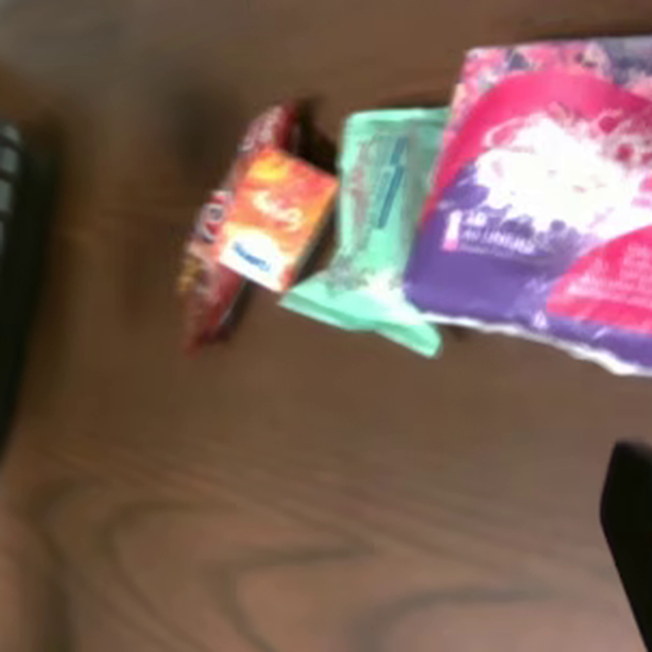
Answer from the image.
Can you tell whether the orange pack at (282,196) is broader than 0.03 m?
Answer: Yes.
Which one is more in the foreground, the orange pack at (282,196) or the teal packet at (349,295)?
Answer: teal packet
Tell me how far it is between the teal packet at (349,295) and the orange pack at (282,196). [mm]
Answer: 78
